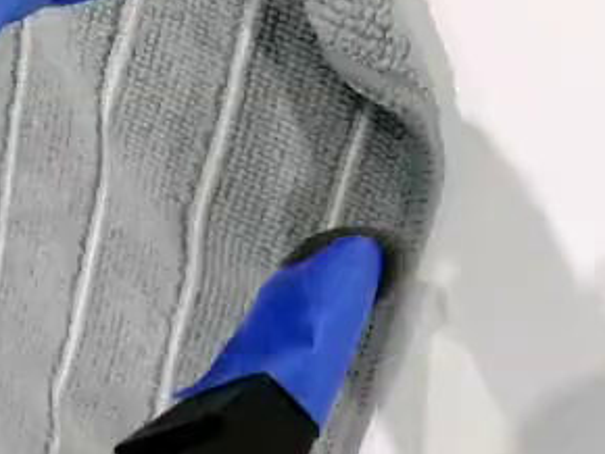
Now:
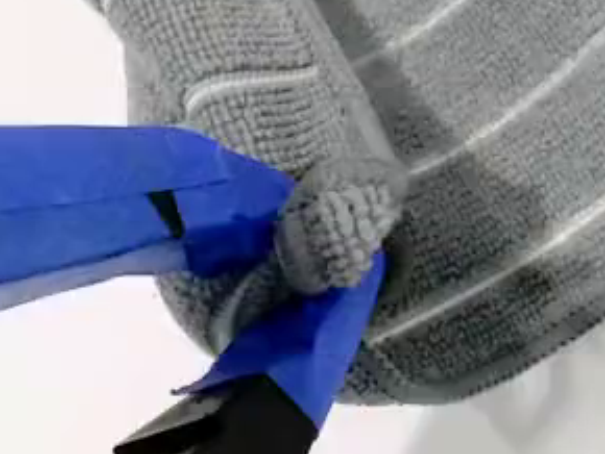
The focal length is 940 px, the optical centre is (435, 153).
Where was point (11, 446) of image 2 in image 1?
out of view
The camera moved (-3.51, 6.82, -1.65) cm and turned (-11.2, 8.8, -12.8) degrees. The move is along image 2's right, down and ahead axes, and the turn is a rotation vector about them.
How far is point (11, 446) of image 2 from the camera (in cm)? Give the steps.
Match in image 1: out of view, so can't triangulate
Depth ≈ 25.5 cm
